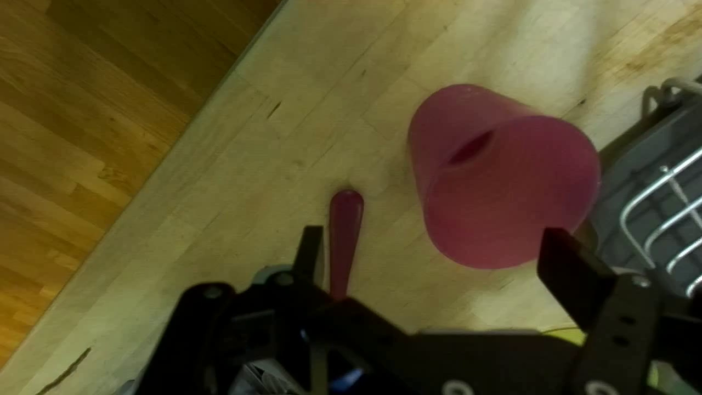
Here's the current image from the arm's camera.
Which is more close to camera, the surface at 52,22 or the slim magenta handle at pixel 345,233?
The slim magenta handle at pixel 345,233
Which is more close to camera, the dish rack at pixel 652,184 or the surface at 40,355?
The dish rack at pixel 652,184
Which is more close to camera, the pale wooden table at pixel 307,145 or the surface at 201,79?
The pale wooden table at pixel 307,145
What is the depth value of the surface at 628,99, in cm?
24.2 centimeters
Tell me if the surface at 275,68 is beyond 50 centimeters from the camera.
No
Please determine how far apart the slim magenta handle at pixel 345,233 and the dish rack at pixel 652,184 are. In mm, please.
175 millimeters
